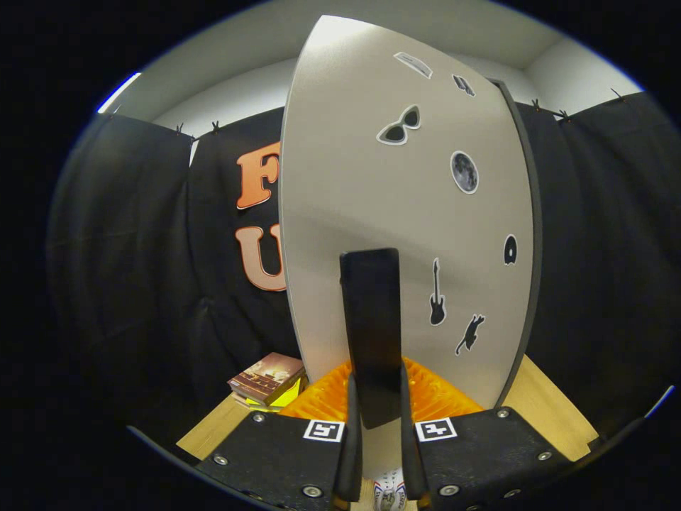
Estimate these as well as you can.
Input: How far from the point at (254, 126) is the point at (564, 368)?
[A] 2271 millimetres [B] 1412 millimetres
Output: A
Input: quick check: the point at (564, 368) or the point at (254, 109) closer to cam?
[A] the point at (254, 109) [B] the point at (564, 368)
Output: B
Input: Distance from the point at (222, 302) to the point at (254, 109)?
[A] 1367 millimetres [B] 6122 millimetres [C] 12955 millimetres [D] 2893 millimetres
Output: A
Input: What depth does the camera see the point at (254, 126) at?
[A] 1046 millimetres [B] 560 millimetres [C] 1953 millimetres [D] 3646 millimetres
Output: A
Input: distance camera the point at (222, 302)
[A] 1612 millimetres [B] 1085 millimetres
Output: B
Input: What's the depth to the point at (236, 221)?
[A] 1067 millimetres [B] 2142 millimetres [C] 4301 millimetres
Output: A
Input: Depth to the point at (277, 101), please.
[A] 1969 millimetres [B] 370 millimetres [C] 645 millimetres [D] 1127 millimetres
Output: D
